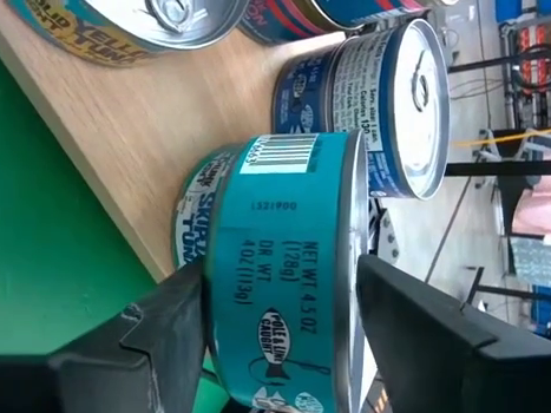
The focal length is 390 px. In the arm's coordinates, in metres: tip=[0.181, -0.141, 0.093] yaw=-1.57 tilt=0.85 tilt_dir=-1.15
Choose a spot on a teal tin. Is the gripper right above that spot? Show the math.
Teal tin: at (287, 224)
Spot straight below the gripper: (168, 251)
Offset right in the picture ≈ -0.012 m (as if seen from straight overhead; perspective puts the point's pixel right of the landing spot)
Offset up in the picture ≈ 0.016 m
Picture right, in the arm's axes = (cos(yaw), sin(yaw)) = (cos(-1.57), sin(-1.57)) = (0.001, -1.000)
Picture up, in the arm's axes = (-sin(yaw), cos(yaw)) = (1.000, 0.001)
Move = offset right × picture right + offset up × picture up = -0.012 × (0.001, -1.000) + 0.016 × (1.000, 0.001) = (0.016, 0.012) m
New position = tip + move = (0.181, -0.141) + (0.016, 0.012) = (0.197, -0.129) m
Distance to move = √(0.016² + 0.012²) = 0.02000 m
Lined up (within 0.02 m)? 0.02000 ≥ 0.02, so no
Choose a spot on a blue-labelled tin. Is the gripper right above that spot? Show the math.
Blue-labelled tin: at (399, 106)
Spot straight below the gripper: (168, 251)
Offset right in the picture ≈ 0.077 m
Offset up in the picture ≈ 0.060 m
Picture right, in the arm's axes = (cos(yaw), sin(yaw)) = (cos(-1.57), sin(-1.57)) = (0.001, -1.000)
Picture up, in the arm's axes = (-sin(yaw), cos(yaw)) = (1.000, 0.001)
Move = offset right × picture right + offset up × picture up = 0.077 × (0.001, -1.000) + 0.060 × (1.000, 0.001) = (0.060, -0.077) m
New position = tip + move = (0.181, -0.141) + (0.060, -0.077) = (0.241, -0.218) m
Distance to move = √(0.060² + (-0.077)²) = 0.098 m
Lined up (within 0.02 m)? 0.098 ≥ 0.02, so no
